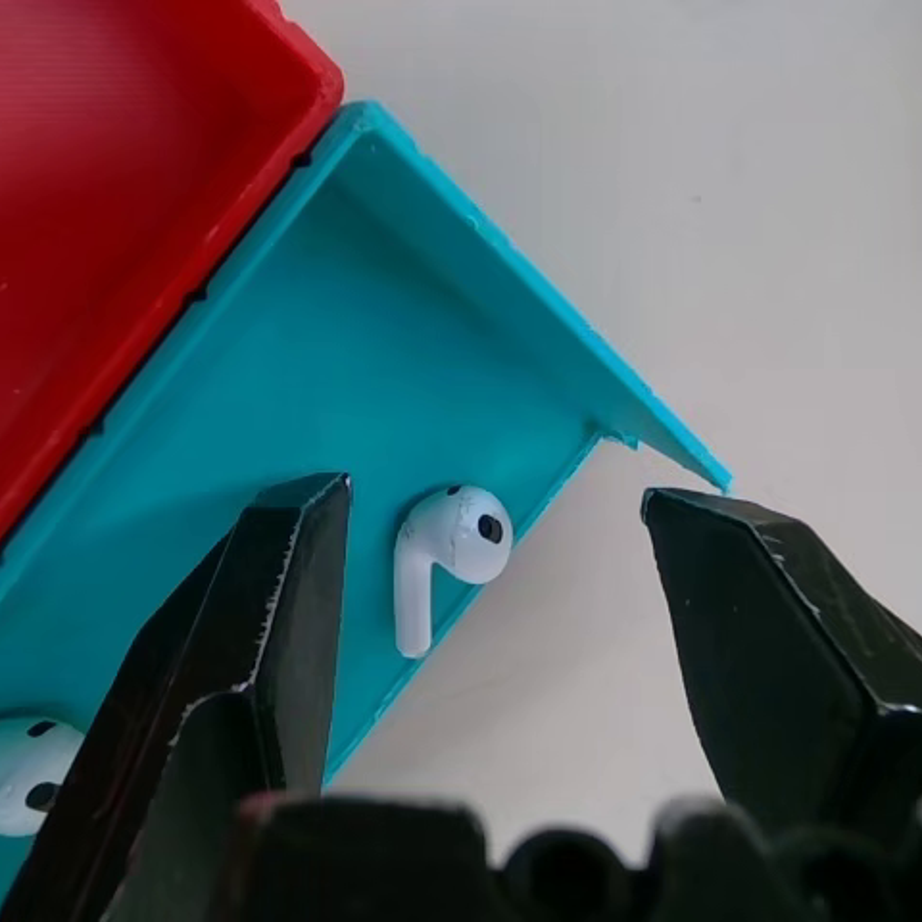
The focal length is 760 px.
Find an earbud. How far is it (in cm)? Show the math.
Location: (446, 554)
Edge pixels: (394, 608), (495, 497)
Apparent span = sqrt((495 - 394)^2 + (608 - 497)^2) = 150 px
True span ≈ 2.4 cm
Depth = focal length * true span / apparent span = 760 * 2.4 / 150 = 12.2 cm
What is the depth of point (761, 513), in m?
0.083
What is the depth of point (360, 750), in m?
0.130
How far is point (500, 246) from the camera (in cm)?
8.1
